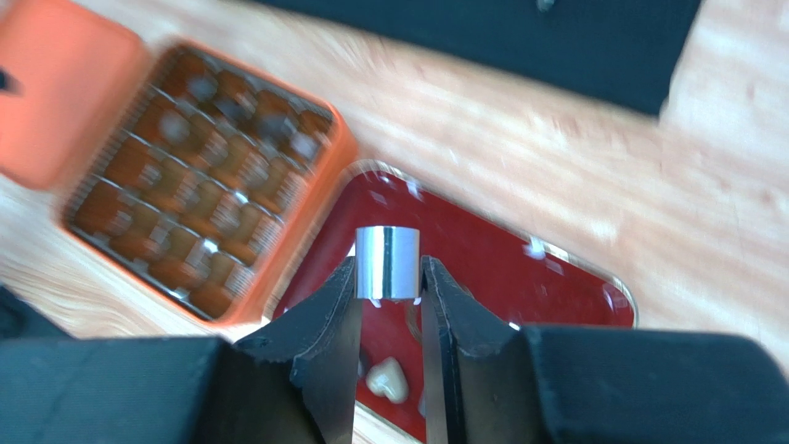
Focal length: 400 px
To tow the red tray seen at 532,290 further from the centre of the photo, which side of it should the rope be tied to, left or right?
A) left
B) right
B)
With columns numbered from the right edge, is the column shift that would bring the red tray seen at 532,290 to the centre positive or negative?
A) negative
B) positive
B)
